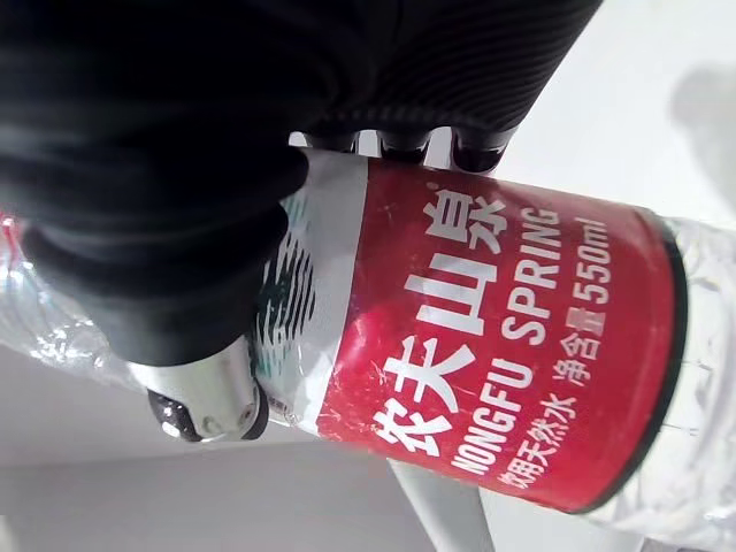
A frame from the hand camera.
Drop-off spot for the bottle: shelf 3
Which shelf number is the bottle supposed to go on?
Shelf 3
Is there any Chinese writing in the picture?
Yes, there are Chinese characters in white.
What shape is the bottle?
Roughly cylindrical
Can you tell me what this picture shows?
A black robotic hand or gripper with metallic fingertips is holding a clear plastic water bottle with a red Nongfu Spring label, against a pale background.
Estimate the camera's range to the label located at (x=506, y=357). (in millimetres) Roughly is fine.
72mm
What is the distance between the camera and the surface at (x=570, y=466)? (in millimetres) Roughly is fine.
77mm
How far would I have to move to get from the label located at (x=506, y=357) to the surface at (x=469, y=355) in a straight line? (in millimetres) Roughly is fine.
7mm
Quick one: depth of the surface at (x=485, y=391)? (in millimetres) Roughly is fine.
74mm
